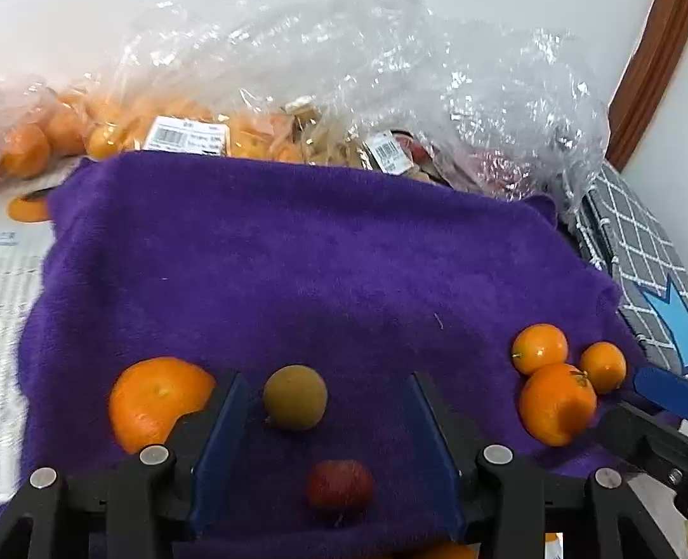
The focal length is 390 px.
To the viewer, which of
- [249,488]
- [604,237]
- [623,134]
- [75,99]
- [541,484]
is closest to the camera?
[541,484]

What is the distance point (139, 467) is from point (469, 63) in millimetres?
370

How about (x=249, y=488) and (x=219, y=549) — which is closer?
(x=219, y=549)

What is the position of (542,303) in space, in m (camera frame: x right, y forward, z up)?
(0.149, 0.265, -0.018)

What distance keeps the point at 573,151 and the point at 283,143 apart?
10.47 inches

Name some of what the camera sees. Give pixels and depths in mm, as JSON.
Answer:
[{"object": "small dark-red fruit", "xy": [339, 484], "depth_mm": 120}, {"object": "large orange mandarin", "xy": [156, 402], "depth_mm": 111}, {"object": "fuzzy purple towel", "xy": [306, 259], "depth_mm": 225}, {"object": "small olive-green round fruit", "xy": [296, 397], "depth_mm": 141}]

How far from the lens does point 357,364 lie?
183mm

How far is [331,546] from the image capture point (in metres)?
0.09

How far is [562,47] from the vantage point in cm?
22.8

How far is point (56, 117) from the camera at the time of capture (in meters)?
0.22

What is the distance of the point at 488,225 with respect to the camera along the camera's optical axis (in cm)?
29.5

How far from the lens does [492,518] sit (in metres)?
0.06

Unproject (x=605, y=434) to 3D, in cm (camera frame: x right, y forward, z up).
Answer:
(10.0, 11.6, -5.8)

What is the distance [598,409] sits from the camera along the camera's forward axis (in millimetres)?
201

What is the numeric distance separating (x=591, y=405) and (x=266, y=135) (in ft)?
0.87

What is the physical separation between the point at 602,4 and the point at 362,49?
0.41m

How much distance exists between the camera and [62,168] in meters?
0.23

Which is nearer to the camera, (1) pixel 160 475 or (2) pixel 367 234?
(1) pixel 160 475
